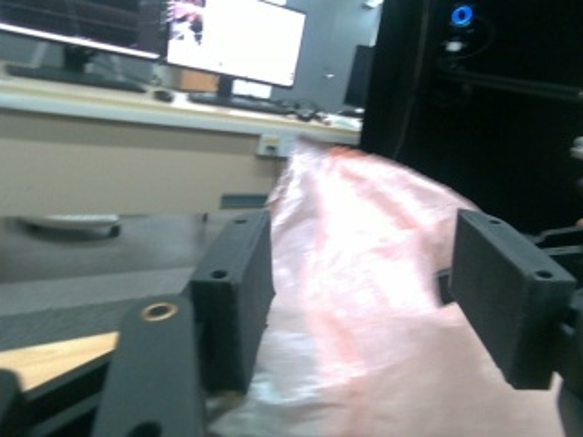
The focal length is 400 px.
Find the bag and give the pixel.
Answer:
[365, 301]

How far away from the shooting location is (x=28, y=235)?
187.4cm

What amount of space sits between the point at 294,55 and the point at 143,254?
1.182 metres

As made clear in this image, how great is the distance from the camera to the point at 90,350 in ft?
1.567

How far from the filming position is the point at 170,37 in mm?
1670

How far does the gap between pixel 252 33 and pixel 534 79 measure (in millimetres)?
1181

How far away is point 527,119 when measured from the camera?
3.985 feet

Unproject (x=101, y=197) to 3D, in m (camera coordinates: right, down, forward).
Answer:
(-0.671, -0.075, 1.458)

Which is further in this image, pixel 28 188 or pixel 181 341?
pixel 28 188

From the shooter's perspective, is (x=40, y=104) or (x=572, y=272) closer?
(x=572, y=272)

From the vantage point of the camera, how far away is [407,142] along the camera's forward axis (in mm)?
1532

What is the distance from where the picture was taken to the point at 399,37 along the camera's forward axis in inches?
54.72

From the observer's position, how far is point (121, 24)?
159.4 cm

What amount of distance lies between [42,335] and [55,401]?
150.1cm

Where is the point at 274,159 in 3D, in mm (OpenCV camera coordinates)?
(-69, -251, 1688)

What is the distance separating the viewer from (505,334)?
8.3 cm

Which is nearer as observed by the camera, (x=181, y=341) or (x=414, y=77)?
(x=181, y=341)

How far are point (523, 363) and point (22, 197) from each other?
5.170ft
